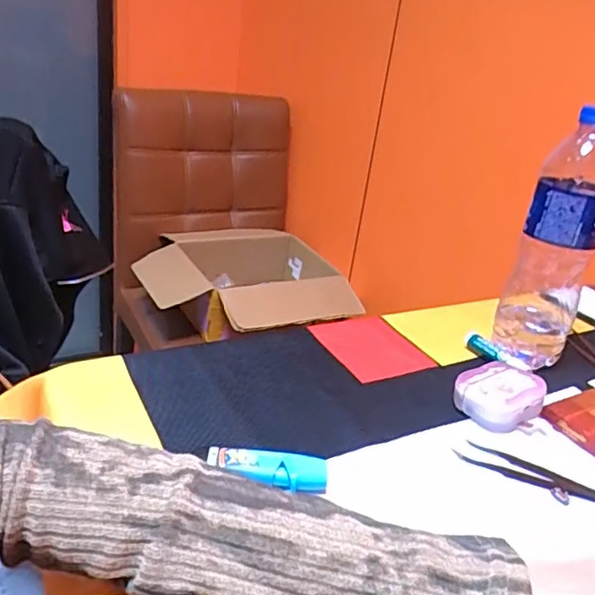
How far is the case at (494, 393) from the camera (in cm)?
46.1
